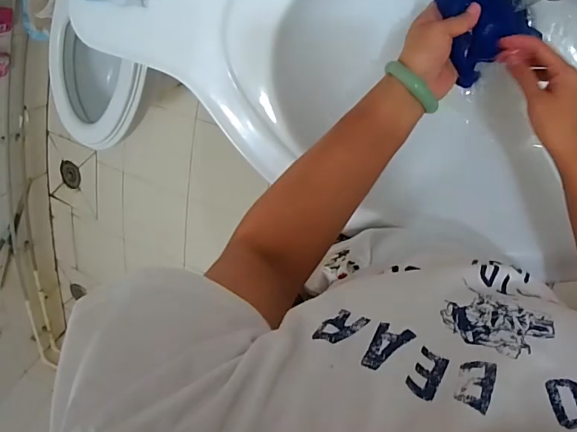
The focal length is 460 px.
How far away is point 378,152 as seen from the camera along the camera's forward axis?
16.05 inches

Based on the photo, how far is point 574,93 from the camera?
358mm

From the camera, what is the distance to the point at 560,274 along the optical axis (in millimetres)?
525

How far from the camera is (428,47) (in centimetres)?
39.2

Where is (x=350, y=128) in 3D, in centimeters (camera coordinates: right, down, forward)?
(5.6, -8.0, 40.9)

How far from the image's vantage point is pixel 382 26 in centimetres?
53.8

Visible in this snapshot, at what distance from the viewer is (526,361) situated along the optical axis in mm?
238

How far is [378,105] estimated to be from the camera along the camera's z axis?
0.40 m

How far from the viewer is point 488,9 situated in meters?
0.41

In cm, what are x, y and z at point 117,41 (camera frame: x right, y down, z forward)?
(-24.2, -21.1, 54.9)

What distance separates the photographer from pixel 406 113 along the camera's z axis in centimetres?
40.6

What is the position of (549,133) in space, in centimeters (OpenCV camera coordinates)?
(24.0, -7.3, 36.9)
